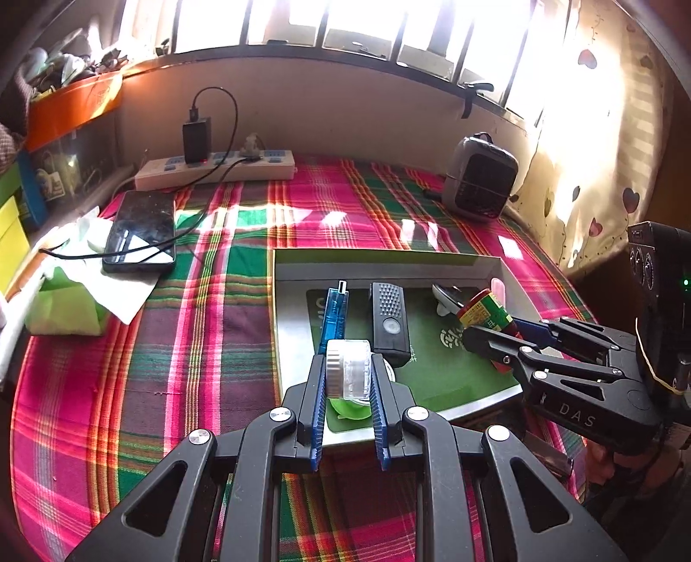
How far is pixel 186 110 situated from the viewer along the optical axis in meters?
0.336

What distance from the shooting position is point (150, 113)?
314 mm

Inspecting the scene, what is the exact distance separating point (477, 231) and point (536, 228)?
0.303m

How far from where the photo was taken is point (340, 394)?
0.107 m

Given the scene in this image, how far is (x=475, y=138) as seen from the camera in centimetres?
32.3

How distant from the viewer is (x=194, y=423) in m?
0.132

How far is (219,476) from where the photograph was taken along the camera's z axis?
61 mm

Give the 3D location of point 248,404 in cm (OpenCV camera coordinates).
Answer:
(-6.1, 7.0, 15.0)

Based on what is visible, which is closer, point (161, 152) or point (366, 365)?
point (366, 365)

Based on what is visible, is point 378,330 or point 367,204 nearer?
point 378,330

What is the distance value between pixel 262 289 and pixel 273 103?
37.9 cm

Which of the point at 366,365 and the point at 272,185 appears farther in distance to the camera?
the point at 272,185

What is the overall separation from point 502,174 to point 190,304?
0.448 m

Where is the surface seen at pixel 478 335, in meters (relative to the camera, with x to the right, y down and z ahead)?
(0.087, 0.027, 0.157)

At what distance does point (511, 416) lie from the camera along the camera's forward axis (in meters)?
0.173

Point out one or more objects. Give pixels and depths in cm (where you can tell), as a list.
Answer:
- small clear jar (349,368)
- black remote (390,320): 18.8 cm
- tray (380,258): 22.8 cm
- blue USB stick (333,312): 18.3 cm

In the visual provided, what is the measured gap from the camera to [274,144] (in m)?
0.434

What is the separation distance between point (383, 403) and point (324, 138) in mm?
493
